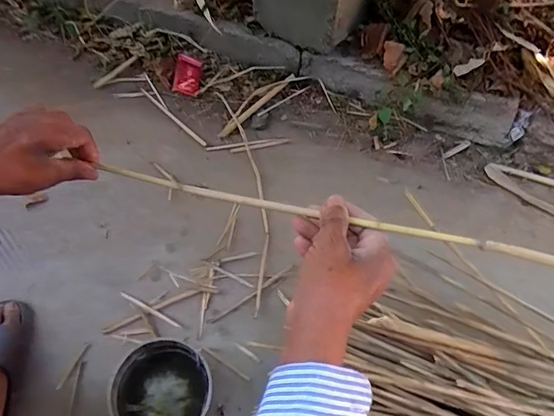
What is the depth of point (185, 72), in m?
1.112
